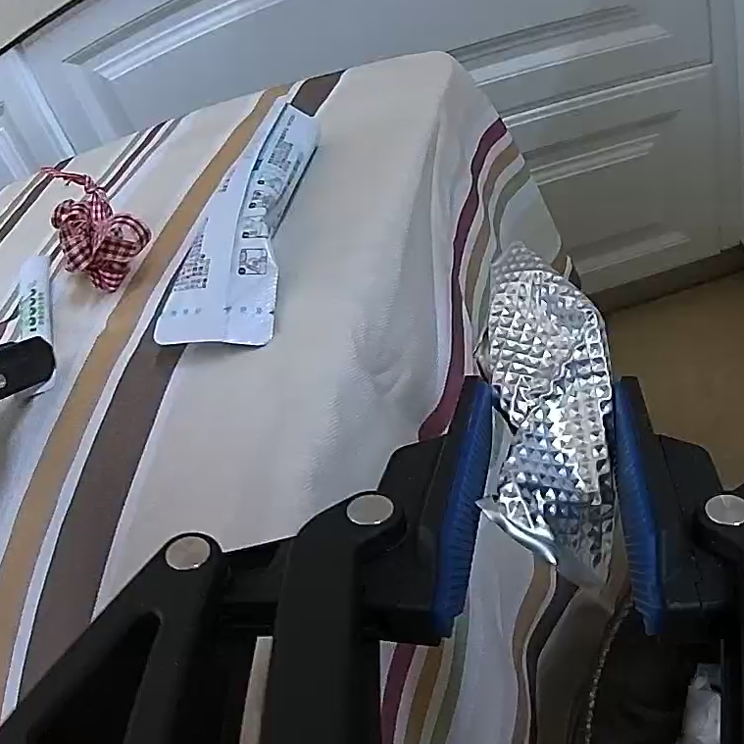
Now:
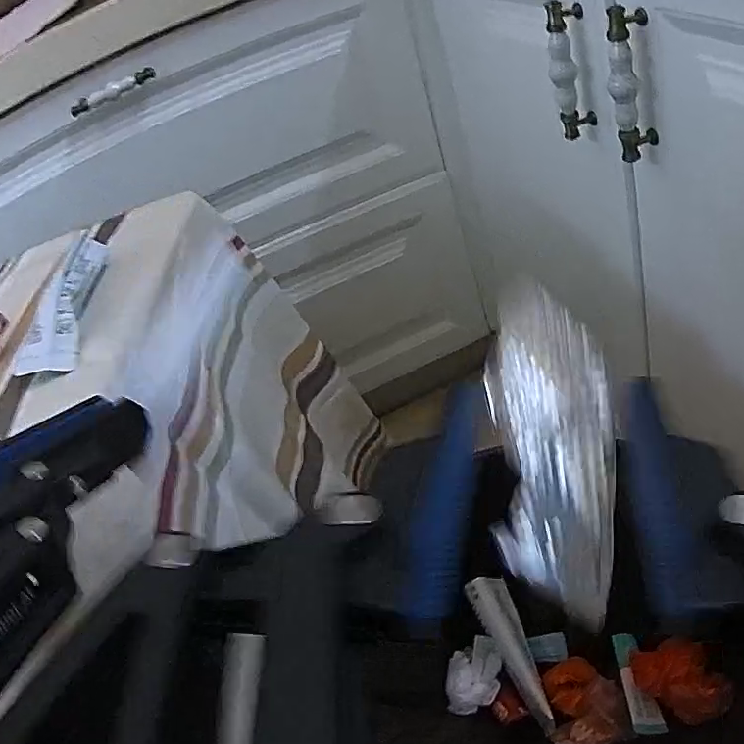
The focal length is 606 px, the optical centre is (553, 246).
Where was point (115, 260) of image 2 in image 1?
[330, 143]
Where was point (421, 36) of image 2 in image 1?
out of view
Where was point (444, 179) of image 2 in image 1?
[707, 74]
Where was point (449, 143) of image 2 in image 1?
[720, 33]
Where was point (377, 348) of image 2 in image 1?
[595, 252]
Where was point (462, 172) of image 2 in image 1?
[728, 68]
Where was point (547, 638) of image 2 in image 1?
out of view
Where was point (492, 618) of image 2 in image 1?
out of view
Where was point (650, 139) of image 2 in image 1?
out of view
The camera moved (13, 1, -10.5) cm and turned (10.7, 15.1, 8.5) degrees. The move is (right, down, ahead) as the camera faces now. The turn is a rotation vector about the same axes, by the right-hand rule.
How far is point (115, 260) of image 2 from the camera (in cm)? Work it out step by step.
In image 1: (330, 143)
Lens distortion: too large to triangulate
Depth by eye ≈ 34.8 cm
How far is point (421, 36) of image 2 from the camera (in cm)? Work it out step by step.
In image 1: out of view, so can't triangulate
Depth by eye ≈ 75.0 cm
